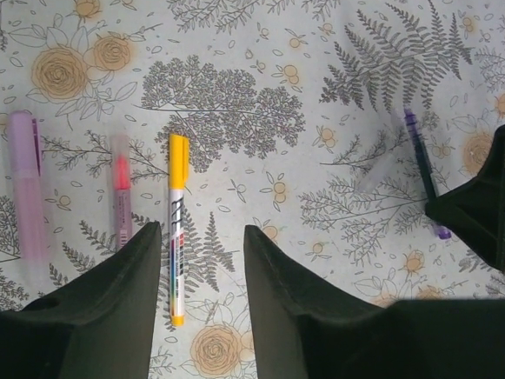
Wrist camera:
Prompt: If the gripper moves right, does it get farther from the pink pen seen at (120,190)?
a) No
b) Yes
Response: b

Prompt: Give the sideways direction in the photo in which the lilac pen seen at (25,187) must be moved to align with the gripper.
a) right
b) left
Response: a

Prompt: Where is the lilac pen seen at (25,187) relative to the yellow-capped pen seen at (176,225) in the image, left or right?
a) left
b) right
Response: a

